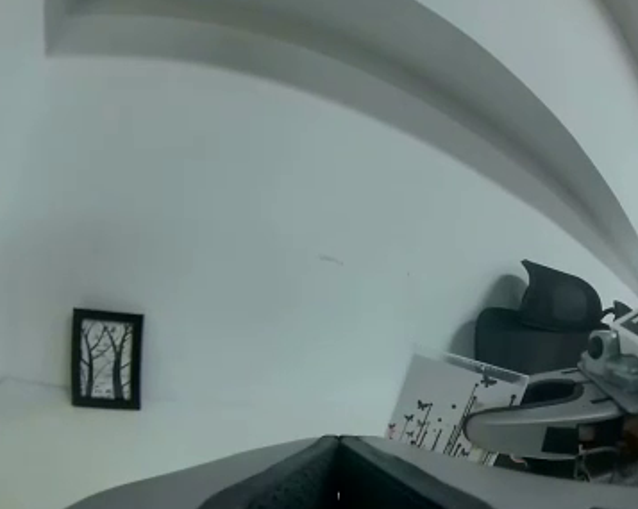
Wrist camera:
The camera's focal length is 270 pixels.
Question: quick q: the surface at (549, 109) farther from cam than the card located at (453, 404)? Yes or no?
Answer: Yes.

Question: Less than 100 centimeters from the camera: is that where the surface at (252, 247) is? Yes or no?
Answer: Yes.

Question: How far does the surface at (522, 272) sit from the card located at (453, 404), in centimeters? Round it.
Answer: 72 centimeters.

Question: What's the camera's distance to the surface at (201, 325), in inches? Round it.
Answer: 16 inches.

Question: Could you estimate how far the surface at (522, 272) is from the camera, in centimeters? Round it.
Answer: 67 centimeters.

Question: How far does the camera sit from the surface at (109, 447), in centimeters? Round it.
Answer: 33 centimeters.

